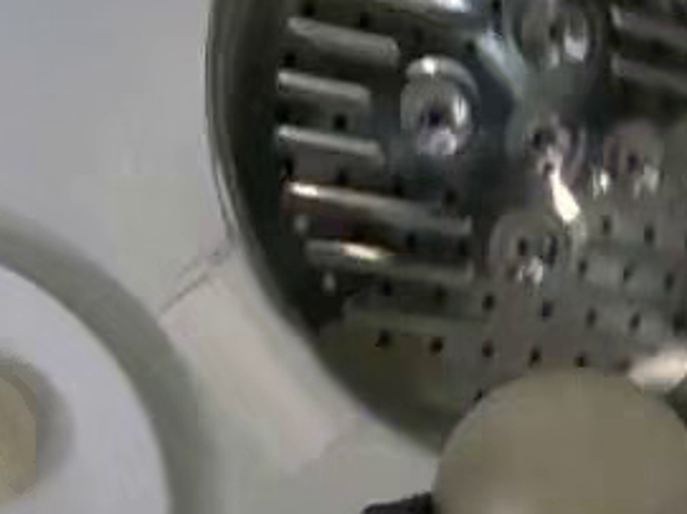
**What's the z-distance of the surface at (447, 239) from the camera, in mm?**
In this image, the depth of the surface at (447, 239) is roughly 380 millimeters.

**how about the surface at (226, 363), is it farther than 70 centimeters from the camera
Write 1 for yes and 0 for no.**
0

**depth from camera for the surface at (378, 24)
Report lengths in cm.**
The surface at (378, 24) is at a depth of 37.9 centimeters.

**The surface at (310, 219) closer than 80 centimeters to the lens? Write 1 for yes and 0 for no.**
1

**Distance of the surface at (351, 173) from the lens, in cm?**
The z-distance from the camera to the surface at (351, 173) is 37.7 centimeters.

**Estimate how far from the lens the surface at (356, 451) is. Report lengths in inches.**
From where the picture was taken, the surface at (356, 451) is about 20.9 inches away.

